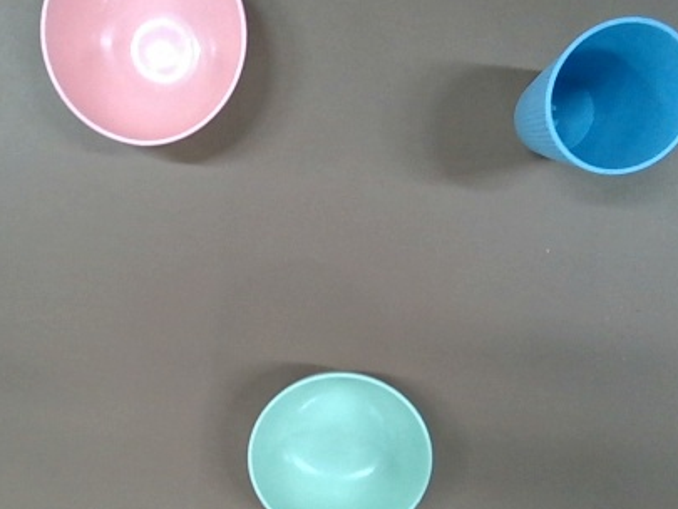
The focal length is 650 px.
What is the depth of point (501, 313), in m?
0.497
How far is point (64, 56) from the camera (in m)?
0.439
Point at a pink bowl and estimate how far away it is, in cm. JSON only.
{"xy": [146, 34], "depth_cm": 46.0}
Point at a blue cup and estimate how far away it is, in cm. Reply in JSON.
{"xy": [608, 94], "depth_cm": 43.0}
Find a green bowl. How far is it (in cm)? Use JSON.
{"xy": [342, 456], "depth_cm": 52.7}
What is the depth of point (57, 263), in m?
0.514
